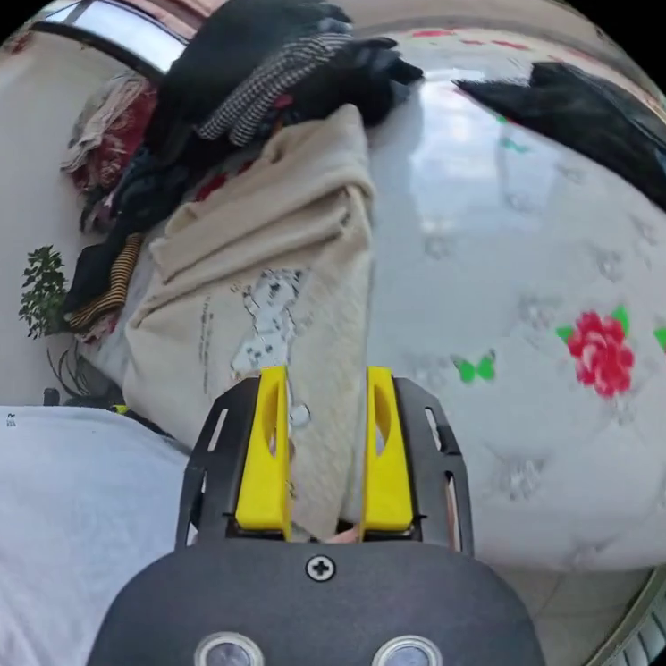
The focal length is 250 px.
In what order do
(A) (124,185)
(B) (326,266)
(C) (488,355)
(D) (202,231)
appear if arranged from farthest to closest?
(A) (124,185), (D) (202,231), (B) (326,266), (C) (488,355)

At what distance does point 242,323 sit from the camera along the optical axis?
1.310 feet

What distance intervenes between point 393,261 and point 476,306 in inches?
4.99

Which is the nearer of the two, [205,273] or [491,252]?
[491,252]

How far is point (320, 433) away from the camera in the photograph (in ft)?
0.945

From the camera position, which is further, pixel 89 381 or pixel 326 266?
pixel 89 381

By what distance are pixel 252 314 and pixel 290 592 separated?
0.392 metres

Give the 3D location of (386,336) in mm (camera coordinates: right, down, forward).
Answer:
(67, 4, 313)

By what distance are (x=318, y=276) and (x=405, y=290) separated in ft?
0.405

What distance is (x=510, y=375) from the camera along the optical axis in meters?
0.239

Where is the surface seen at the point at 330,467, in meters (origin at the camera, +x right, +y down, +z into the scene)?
(-0.001, 0.159, 0.272)

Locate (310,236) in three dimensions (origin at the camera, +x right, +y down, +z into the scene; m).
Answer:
(-0.033, -0.150, 0.380)

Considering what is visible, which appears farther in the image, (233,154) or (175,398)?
(233,154)

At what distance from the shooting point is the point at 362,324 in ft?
1.035

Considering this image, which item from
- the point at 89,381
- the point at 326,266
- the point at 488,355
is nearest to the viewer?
the point at 488,355

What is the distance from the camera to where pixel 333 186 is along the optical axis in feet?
1.212

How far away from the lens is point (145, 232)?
3.321 feet

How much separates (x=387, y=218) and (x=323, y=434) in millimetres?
331

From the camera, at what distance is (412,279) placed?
32.6 centimetres

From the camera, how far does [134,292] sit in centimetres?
81.1

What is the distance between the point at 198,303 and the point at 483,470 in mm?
551

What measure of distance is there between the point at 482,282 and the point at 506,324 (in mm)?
61

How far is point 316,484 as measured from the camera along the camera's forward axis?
267mm
